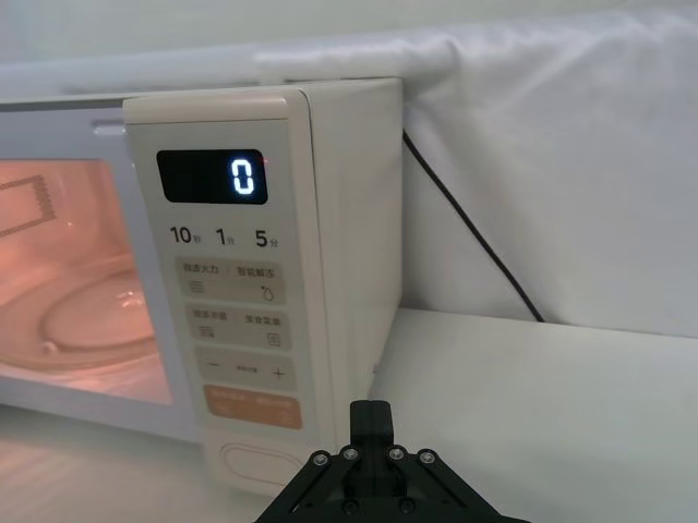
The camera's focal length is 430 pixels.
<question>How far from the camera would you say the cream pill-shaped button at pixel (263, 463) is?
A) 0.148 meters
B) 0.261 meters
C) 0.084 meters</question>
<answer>B</answer>
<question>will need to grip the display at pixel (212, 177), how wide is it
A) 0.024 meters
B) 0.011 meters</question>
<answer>A</answer>
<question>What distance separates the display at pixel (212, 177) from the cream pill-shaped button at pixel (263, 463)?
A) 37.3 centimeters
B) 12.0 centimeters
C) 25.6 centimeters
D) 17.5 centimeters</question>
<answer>D</answer>
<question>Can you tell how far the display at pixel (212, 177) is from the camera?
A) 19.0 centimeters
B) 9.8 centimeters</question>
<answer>A</answer>
